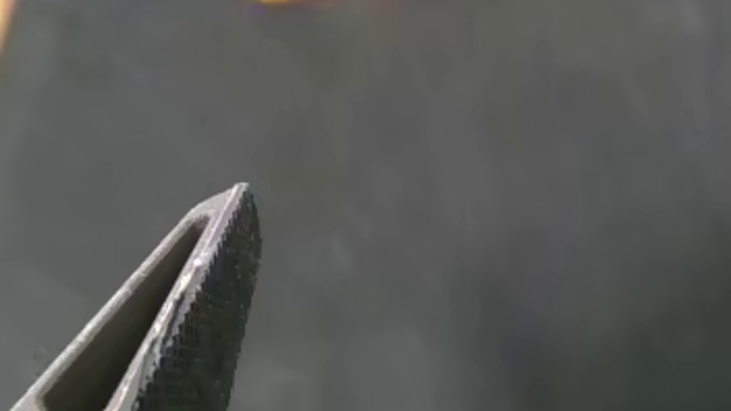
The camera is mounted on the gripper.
The distance from the camera to the spot at pixel (605, 13) is 33 centimetres.
The camera is separated from the spot at pixel (437, 171) by 30 centimetres.
In the depth comparison of the spot at pixel (111, 86) and the spot at pixel (125, 387), the closer one is the spot at pixel (125, 387).
